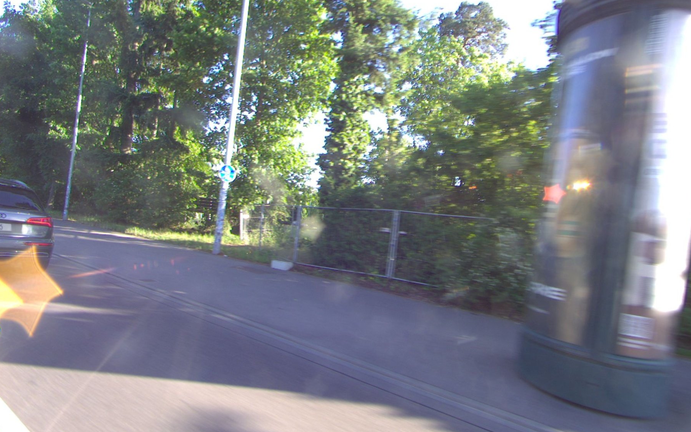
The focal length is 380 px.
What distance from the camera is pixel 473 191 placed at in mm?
11498

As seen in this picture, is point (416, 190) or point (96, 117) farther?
point (96, 117)

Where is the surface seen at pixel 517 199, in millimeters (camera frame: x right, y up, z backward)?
(4121, 366, -9000)

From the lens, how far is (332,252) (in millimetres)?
12222

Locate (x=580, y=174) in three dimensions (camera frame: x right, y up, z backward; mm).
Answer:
(2572, 443, -4119)

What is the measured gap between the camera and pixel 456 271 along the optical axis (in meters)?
9.15

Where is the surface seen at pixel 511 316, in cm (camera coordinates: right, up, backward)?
(369, -215, -825)

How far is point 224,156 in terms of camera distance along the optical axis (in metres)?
20.5

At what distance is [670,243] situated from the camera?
146 inches

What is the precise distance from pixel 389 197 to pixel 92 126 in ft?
75.2

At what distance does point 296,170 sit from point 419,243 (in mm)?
12971

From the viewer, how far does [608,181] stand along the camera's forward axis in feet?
12.7

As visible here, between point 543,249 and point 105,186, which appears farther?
point 105,186

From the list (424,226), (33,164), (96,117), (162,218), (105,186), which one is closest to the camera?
(424,226)

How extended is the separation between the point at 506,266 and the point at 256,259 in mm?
8263

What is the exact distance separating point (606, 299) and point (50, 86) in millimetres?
32569

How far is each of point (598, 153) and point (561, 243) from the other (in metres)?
0.99

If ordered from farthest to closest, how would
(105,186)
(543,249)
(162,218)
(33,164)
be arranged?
1. (33,164)
2. (105,186)
3. (162,218)
4. (543,249)

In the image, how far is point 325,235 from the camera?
11.7 m

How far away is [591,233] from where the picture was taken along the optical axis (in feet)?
12.8

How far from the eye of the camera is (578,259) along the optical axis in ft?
13.0

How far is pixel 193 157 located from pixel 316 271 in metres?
16.5

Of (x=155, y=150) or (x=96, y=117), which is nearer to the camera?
(x=155, y=150)
